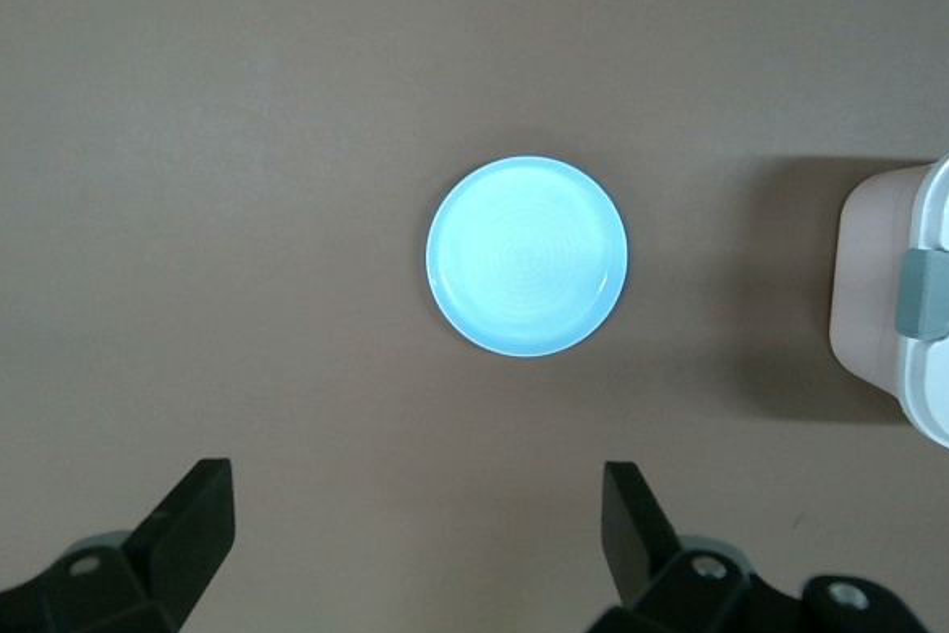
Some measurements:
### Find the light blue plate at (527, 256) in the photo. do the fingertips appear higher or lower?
lower

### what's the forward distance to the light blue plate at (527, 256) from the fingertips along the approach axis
around 434 millimeters

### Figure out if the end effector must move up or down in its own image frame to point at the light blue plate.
up

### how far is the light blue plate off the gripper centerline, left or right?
right: 76 millimeters

